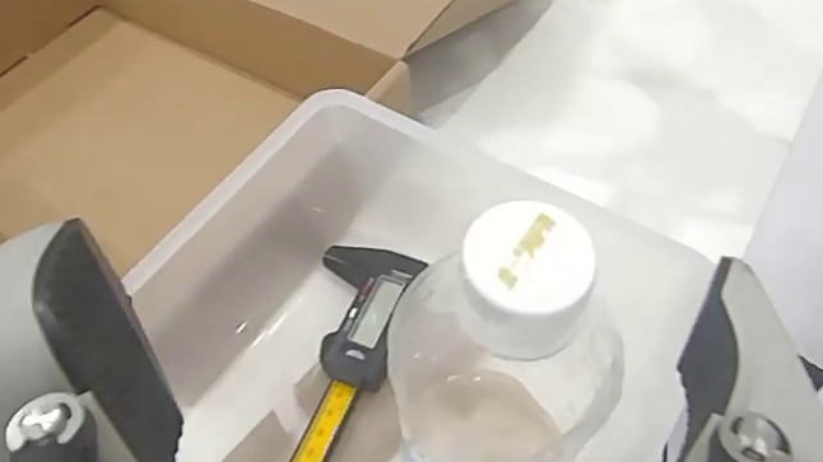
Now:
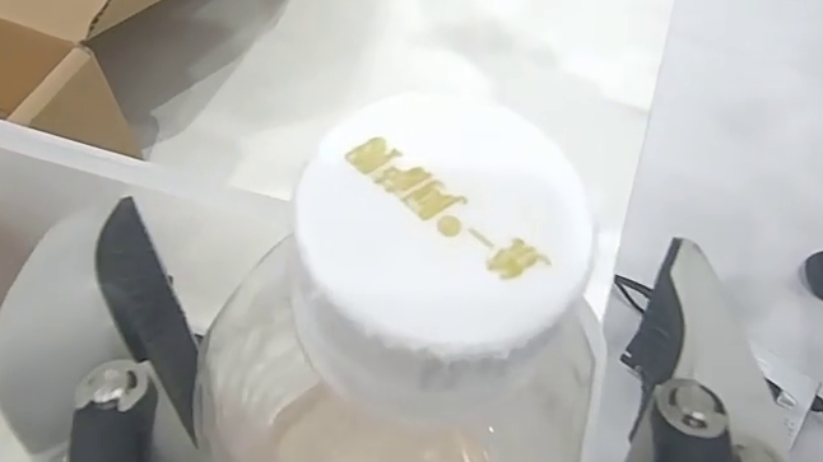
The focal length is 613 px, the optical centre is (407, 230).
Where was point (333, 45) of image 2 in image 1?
[545, 78]
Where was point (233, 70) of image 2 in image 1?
[472, 89]
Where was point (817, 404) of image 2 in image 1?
out of view
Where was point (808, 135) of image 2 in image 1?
out of view
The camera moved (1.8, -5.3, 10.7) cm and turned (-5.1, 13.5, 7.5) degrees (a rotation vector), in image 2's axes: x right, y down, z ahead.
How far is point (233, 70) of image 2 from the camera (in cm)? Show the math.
Match in image 1: (472, 89)
Lens distortion: small
Without the rotation = (472, 89) rotated by (5.1, -13.5, -7.5) degrees = (304, 31)
Disparity in x = 304 − 233 = 71 px
Pixels from centre = 304 − 407 = -103 px
Depth = (focal length × move right − pixels from centre × move ahead) ÷ disparity = (613 × 1.8 − (-103) × 10.7) ÷ 71 = (1103.4 − (-1102.1)) ÷ 71 = 2205.5 ÷ 71 = 31.1 cm
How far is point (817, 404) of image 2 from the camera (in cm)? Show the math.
Match in image 1: out of view, so can't triangulate
Estimated depth ≈ 92.8 cm
